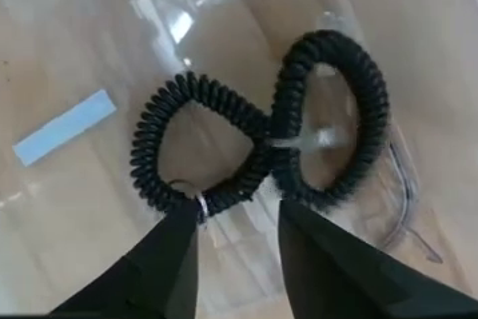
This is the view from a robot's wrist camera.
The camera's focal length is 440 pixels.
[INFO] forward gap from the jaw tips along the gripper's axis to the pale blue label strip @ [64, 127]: 2.3 inches.
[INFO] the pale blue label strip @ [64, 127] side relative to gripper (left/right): Left.
